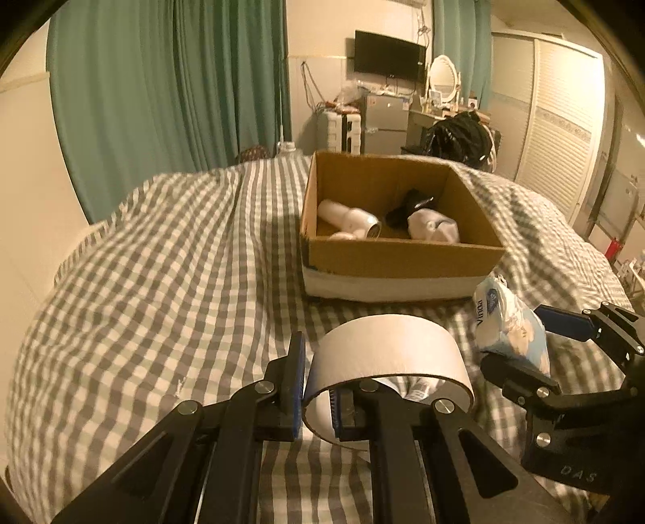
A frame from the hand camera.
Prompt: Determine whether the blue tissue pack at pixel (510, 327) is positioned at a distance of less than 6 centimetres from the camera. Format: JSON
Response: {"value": false}

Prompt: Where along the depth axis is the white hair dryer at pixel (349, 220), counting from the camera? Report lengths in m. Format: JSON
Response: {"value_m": 0.330}

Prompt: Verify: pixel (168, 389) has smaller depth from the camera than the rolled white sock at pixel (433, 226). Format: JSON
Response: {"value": true}

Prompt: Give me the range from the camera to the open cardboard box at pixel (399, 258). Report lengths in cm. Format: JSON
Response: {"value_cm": 21.8}

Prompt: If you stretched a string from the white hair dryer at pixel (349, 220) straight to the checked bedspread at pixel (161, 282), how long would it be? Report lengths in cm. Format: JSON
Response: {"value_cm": 24.4}

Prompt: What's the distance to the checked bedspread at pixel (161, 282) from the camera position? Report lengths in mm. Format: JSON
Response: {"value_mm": 208}

